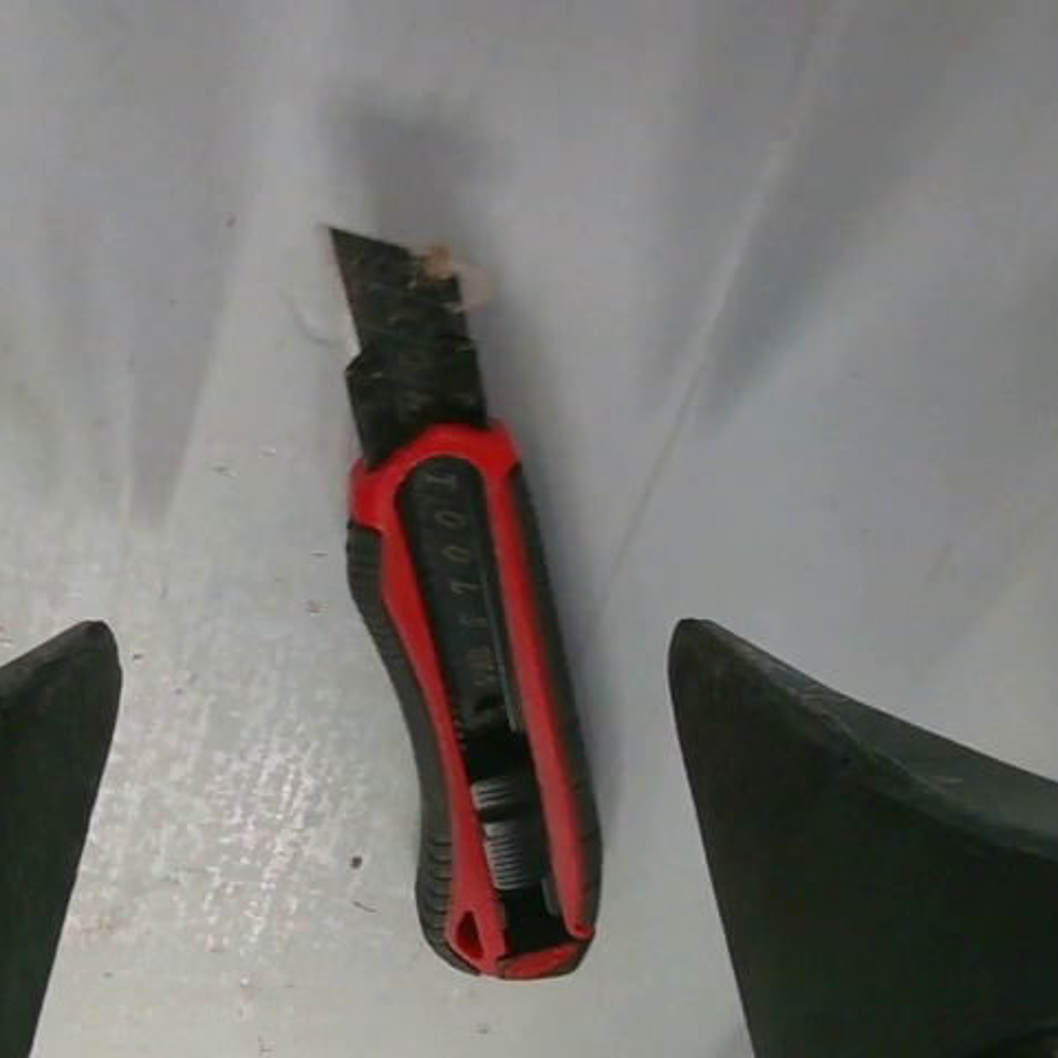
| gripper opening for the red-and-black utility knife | 3 centimetres |
